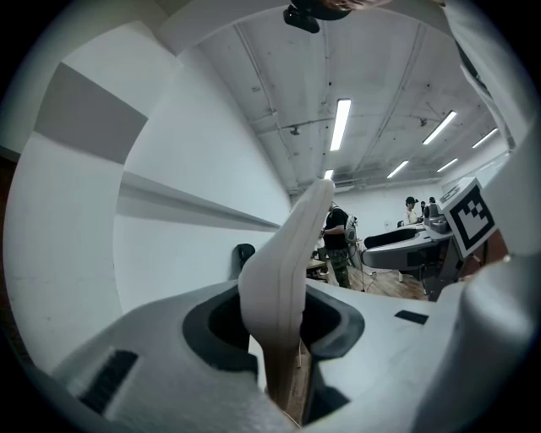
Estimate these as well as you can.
The spot at 216,220 vs the spot at 363,121: is the first one farther from the camera? Answer: No
How far into the scene is the spot at 164,128, counting from the camera? Roughly is fine. Use a full sentence. Answer: The depth of the spot at 164,128 is 485 millimeters.
More than 7000 millimeters between the camera and the spot at 295,145? Answer: No
